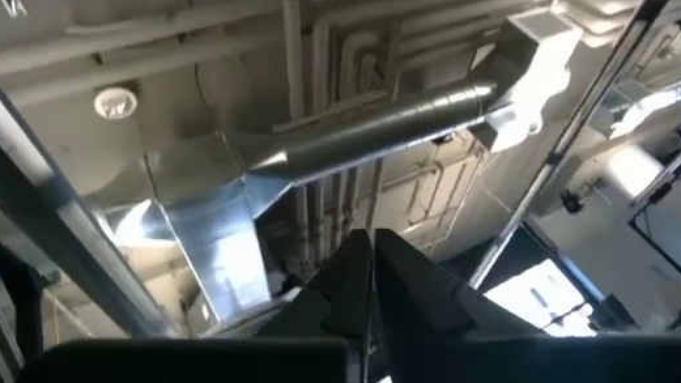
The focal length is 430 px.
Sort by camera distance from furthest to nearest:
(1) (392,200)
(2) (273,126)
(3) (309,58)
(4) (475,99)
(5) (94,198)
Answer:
(1) (392,200) → (4) (475,99) → (2) (273,126) → (3) (309,58) → (5) (94,198)

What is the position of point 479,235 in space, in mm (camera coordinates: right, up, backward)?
(1807, -576, -5584)

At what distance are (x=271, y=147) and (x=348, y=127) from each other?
1.544ft

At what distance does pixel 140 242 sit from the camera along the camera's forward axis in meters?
2.179

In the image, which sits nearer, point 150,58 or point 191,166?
point 150,58

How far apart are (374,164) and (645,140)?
162.99 inches

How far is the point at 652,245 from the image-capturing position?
162.44 inches

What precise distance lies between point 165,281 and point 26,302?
101.78 inches

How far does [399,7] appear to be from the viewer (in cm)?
230.3

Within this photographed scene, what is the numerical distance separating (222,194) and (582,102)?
248.3 centimetres

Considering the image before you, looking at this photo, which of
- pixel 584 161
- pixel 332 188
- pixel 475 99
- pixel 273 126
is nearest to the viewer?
pixel 273 126

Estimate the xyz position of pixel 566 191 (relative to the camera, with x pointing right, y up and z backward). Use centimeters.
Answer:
(284.2, 0.2, -534.5)

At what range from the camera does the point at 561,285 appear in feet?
16.697

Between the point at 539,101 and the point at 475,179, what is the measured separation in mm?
1401

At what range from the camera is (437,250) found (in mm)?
5356

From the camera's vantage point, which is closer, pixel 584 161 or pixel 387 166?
pixel 387 166

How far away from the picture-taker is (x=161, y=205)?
2.038 m

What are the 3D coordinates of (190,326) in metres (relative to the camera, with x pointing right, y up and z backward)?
(-1.246, -1.114, -3.547)

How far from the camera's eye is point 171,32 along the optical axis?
5.917 ft

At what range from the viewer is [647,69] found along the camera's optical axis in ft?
14.849

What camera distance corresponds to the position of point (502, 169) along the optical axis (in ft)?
14.563

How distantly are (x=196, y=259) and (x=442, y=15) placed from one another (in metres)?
2.037

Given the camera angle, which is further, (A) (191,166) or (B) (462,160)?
(B) (462,160)
